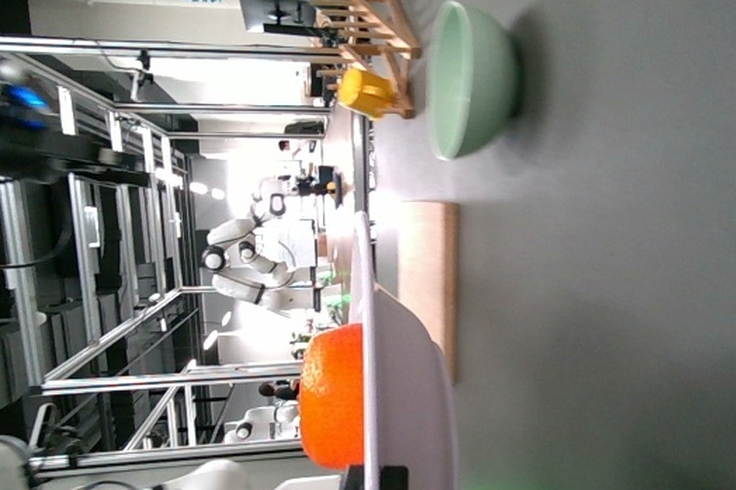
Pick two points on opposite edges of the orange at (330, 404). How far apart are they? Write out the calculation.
Physical size ≈ 5.7 cm
Endpoints: (330, 330), (330, 468)
Apparent size = 468 - 330 = 138 px
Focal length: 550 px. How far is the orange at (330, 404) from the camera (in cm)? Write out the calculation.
Distance from the camera = focal length * physical size / apparent size = 550 * 5.7 / 138 = 22.7 cm
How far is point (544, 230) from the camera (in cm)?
43.4
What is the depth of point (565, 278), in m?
0.40
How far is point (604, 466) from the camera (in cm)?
35.4
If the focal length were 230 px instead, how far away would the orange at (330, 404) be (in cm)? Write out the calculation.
Distance from the camera = focal length * physical size / apparent size = 230 * 5.7 / 138 = 9.5 cm
